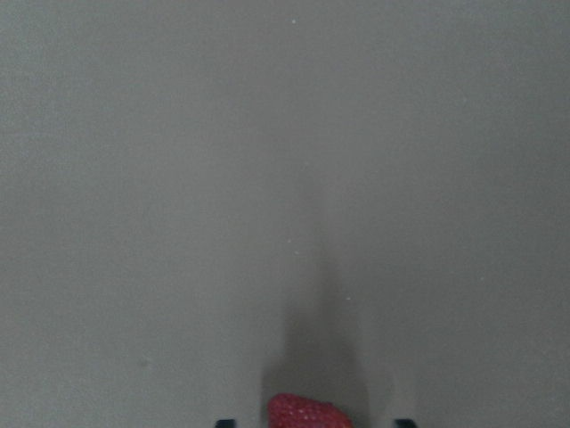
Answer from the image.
Input: Estimate how far from the lens point (20,158) is. Roughly is fine.
Output: 18 cm
Input: Not the pixel distance, the real one: how far is point (368,249) from point (29,306)? Roughly is fine.
Output: 14 cm
Input: So how far away from us is point (61,160) in this picture? Roughly is fine.
Output: 18 cm
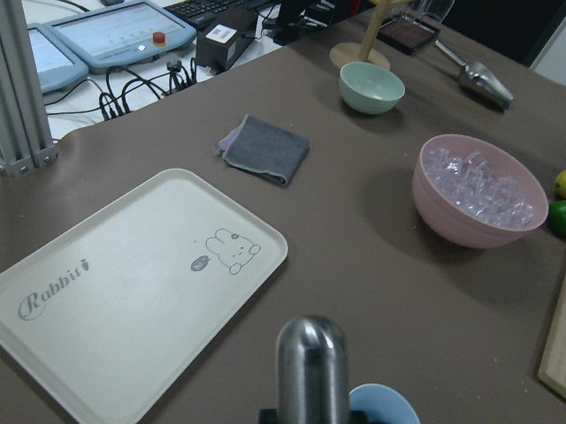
Input: Estimate how far from the lens point (389,158) is. Roughly is fine.
Output: 75 cm
Input: Not the pixel distance, the real one: how far is point (496,244) from point (509,261)? Roughly is fine.
Output: 9 cm
Input: So how far away from us is point (496,244) in this picture? Roughly is fine.
Output: 58 cm
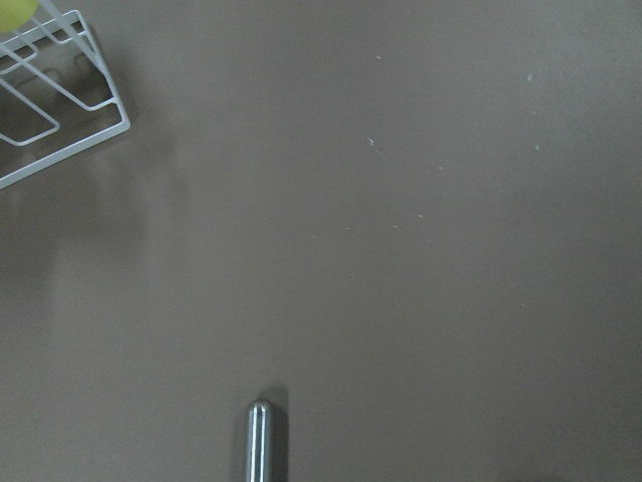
Input: Estimate how far from the lens point (592,391) is. Roughly is fine.
Output: 40 cm
Input: Not the pixel distance, the real one: how far is point (82,310) from point (140,191)? Roughly is fine.
Output: 12 cm
Input: So how far away from us is point (415,288) in this picture? Roughly is fine.
Output: 42 cm
